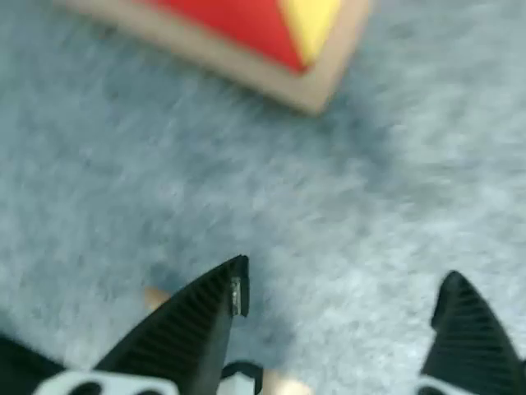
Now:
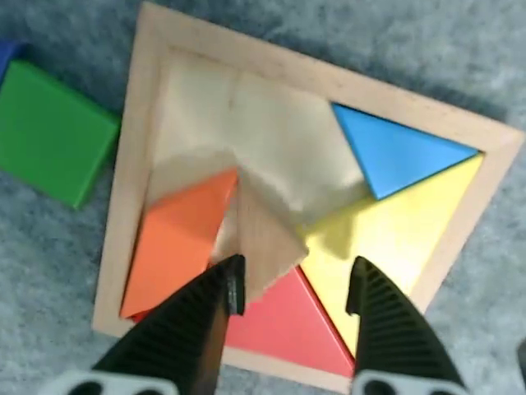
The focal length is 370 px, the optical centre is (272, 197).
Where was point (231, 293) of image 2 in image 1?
on the gripper
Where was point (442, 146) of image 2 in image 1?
out of view
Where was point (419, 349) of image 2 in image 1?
on the gripper
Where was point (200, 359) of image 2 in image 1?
on the gripper
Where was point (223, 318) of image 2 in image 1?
on the gripper
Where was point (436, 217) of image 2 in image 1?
out of view
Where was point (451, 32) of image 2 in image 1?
out of view
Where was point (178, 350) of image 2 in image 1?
on the gripper
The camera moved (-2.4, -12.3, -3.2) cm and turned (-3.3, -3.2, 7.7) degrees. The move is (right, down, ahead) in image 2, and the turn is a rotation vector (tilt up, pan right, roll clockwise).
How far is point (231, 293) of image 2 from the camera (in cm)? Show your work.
Match in image 1: it moves with the camera, so can't triangulate
Depth: about 11.2 cm
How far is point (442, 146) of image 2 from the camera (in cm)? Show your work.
Match in image 1: out of view, so can't triangulate
Depth: about 11.7 cm
